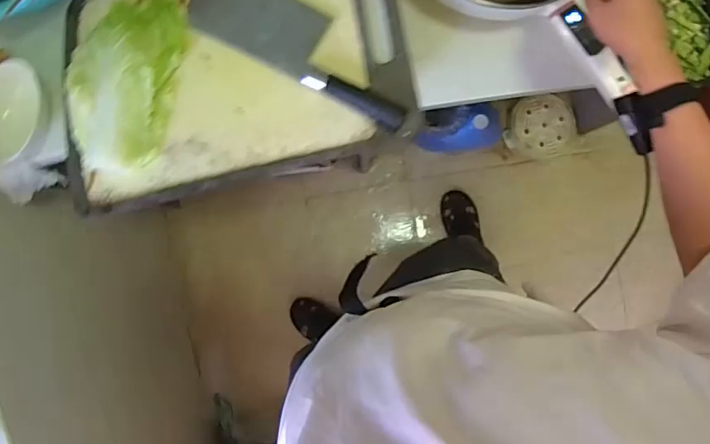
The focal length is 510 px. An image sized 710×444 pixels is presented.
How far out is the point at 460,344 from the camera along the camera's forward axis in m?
0.35

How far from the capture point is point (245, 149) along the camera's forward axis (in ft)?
1.77

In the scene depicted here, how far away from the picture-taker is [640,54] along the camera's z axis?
42.6cm

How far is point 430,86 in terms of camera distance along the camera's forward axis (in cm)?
79.5

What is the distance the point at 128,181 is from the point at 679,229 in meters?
0.57

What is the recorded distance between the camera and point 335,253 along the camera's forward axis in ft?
4.58

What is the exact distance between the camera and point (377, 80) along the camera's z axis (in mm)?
545

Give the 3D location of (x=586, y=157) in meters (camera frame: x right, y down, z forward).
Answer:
(0.661, -0.184, 1.345)

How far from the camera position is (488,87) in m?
0.76

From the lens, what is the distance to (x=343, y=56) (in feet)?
1.77

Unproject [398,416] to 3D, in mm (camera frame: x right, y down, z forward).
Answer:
(23, 128, 321)

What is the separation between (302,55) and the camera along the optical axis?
0.55 m

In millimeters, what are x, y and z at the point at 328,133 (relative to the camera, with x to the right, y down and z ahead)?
(-30, -92, 536)
